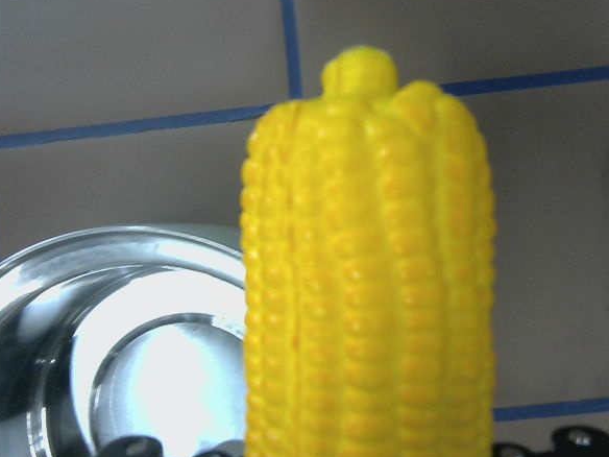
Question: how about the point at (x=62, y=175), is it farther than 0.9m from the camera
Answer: no

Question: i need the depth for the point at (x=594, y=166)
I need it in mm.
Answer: 345mm

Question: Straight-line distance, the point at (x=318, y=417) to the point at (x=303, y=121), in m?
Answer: 0.058m

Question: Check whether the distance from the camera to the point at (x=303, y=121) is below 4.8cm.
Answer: no

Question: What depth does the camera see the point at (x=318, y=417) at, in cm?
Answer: 9.2cm

